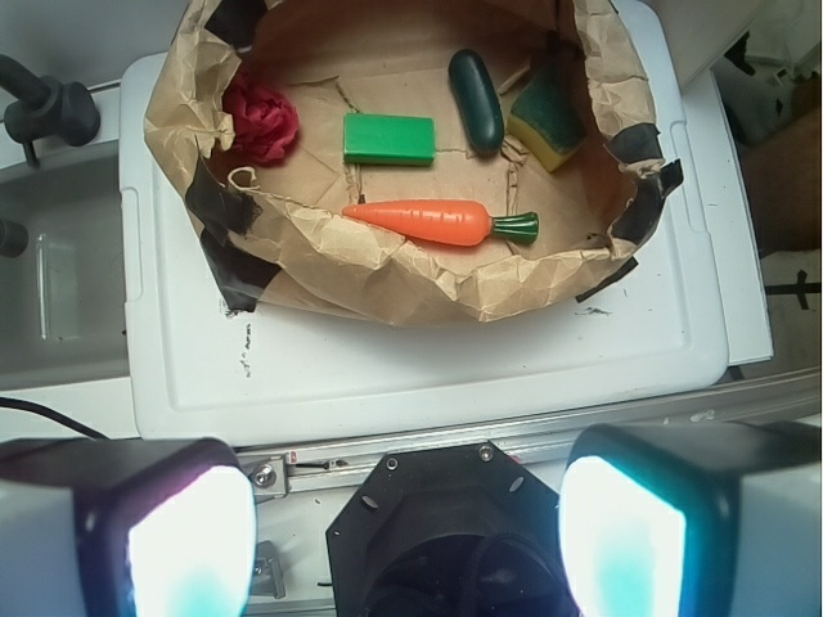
Do you know how wide the green block is? Round it. Tell me briefly.
Around 0.03 metres, I'd say.
Do you know how wide the sponge is? Round it. Tell me briefly.
Around 0.05 metres, I'd say.
Tell me the distance from the viewpoint to the dark green cucumber. Round it. Answer in a sentence.
The dark green cucumber sits about 0.28 metres away.
From the white table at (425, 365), how far is the red ball at (262, 122)? Round it. Answer in a sentence.
The distance is about 0.19 metres.
Q: distance between the green block at (387, 140) and the dark green cucumber at (479, 100)? Round it. Answer in a sentence.
They're about 0.07 metres apart.
Looking at this picture, how long is the green block? Round it. Answer in a sentence.
I'd guess 0.06 metres.
